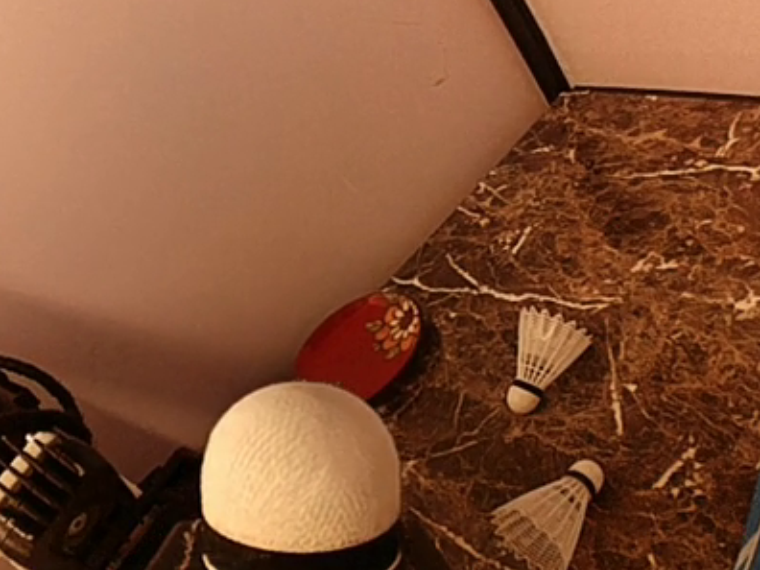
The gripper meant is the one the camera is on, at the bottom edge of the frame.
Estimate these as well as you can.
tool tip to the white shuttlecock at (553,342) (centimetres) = 44
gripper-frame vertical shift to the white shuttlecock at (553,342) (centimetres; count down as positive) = 21
